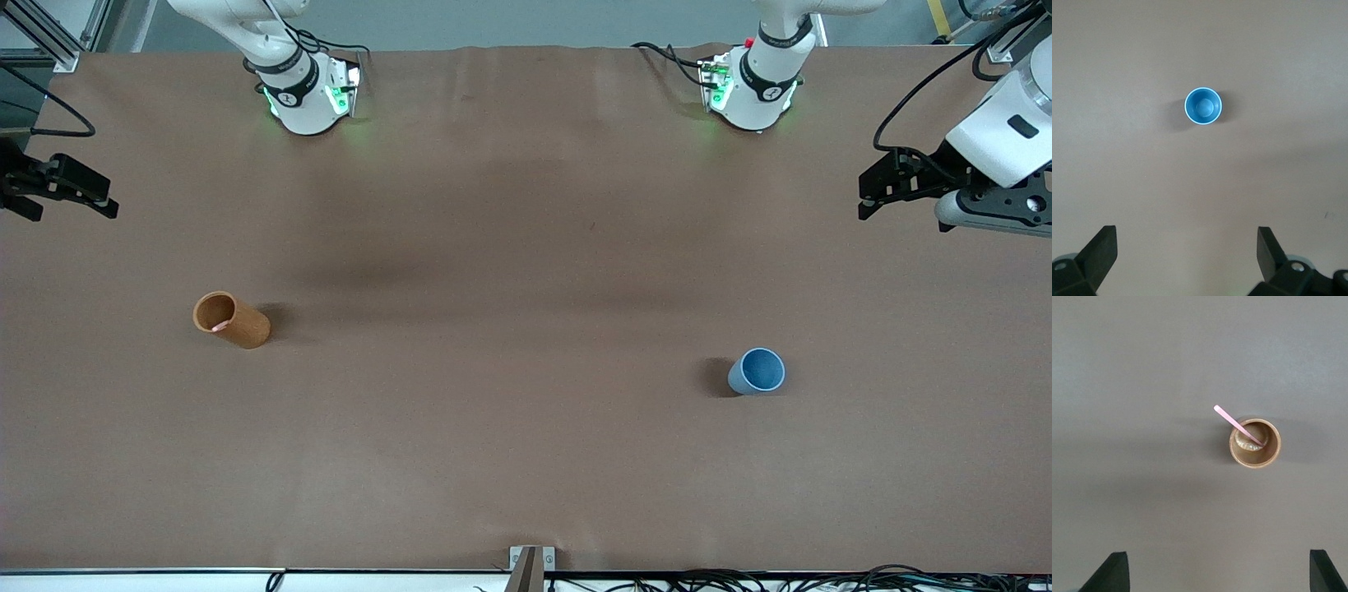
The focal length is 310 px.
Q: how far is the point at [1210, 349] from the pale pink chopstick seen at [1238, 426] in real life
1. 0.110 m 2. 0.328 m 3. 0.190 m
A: 3. 0.190 m
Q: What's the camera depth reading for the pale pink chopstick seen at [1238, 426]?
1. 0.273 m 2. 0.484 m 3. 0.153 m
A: 2. 0.484 m
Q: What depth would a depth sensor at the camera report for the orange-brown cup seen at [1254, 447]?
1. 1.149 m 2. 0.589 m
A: 2. 0.589 m
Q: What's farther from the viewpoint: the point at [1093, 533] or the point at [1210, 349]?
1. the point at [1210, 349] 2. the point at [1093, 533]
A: 2. the point at [1093, 533]
